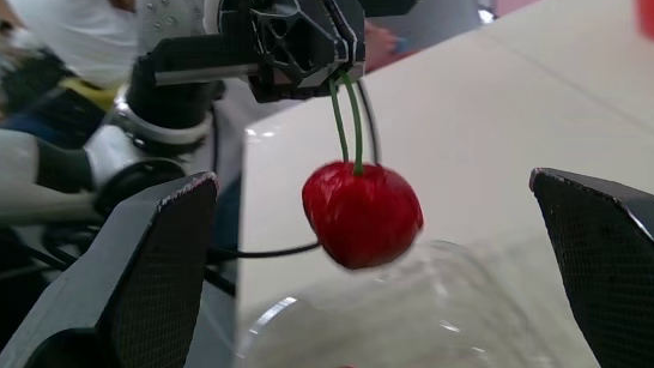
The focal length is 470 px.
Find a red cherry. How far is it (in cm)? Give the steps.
Pixel: (364, 218)
Endpoints: (317, 234), (411, 187)
Apparent span = √((411 - 317)² + (234 - 187)²) = 105 px
True span ≈ 2.6 cm
Depth = focal length × true span / apparent span = 470 × 2.6 / 105 = 11.6 cm
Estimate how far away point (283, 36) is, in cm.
16.1
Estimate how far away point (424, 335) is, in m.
0.320
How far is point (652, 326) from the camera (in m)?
0.066
